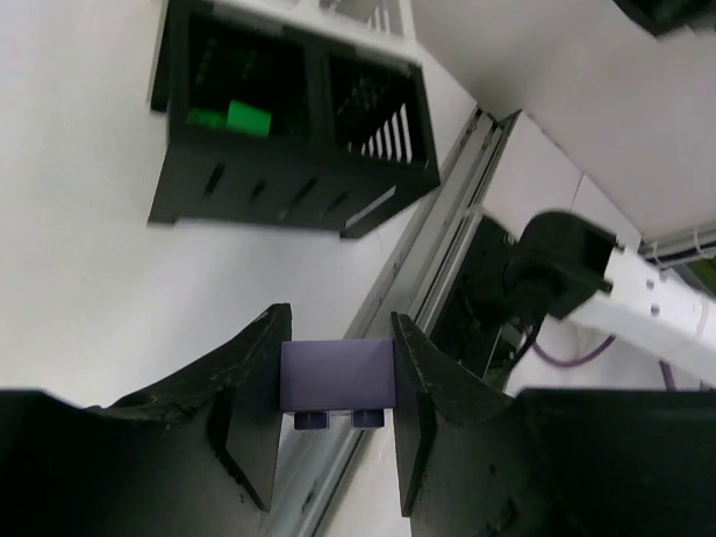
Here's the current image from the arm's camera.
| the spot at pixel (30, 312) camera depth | 30.1 cm |
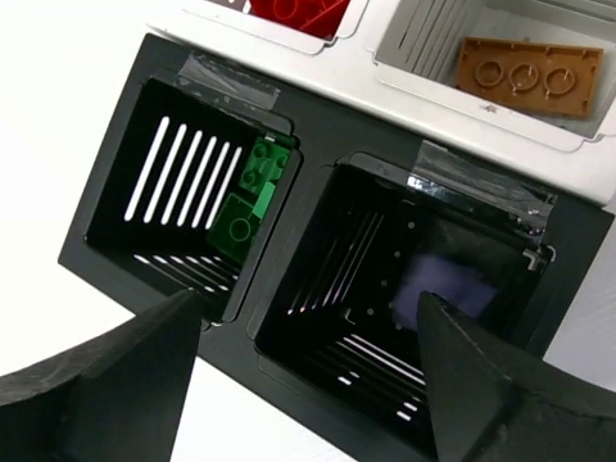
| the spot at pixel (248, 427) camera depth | 32.5 cm |
